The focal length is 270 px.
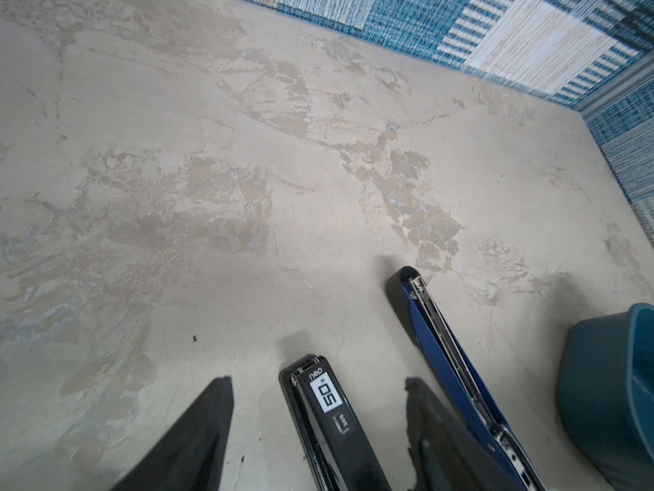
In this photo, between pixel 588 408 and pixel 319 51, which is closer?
pixel 588 408

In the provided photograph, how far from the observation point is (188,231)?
21.2cm

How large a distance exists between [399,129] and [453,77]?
19.3cm

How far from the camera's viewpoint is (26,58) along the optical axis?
0.208 meters

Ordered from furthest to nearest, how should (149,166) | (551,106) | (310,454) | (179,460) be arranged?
(551,106), (149,166), (310,454), (179,460)

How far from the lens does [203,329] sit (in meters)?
0.195

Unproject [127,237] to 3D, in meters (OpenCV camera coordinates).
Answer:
(-0.146, -0.006, 0.195)

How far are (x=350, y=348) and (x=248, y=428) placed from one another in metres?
0.091

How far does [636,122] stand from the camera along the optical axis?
56.9 centimetres

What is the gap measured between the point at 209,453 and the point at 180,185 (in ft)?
0.641

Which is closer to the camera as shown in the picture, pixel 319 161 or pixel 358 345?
pixel 358 345

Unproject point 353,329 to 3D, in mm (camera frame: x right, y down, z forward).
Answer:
(21, 67, 237)

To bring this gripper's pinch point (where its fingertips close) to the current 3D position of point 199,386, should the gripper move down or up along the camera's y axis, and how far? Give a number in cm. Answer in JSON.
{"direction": "down", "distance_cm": 4.0}

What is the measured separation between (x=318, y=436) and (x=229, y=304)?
103mm

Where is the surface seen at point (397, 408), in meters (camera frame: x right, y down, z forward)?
(0.056, 0.123, 0.229)

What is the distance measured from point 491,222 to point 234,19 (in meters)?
0.389

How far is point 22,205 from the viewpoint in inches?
6.95

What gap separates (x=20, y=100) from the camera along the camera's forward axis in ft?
0.644

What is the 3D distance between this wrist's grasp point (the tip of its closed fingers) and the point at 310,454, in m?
0.124

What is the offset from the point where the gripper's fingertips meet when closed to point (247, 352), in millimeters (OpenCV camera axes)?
(-54, 25, 105)

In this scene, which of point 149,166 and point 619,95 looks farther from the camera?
point 619,95

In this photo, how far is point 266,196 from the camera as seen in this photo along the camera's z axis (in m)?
0.248

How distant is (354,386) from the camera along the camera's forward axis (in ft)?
0.726

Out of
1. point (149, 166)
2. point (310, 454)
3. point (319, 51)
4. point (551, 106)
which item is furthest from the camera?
point (551, 106)

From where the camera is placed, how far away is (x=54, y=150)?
7.66 inches

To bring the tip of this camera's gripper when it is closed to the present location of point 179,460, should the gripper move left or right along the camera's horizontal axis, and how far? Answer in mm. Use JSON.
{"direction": "left", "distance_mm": 30}

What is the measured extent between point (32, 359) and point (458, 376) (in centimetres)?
29.1
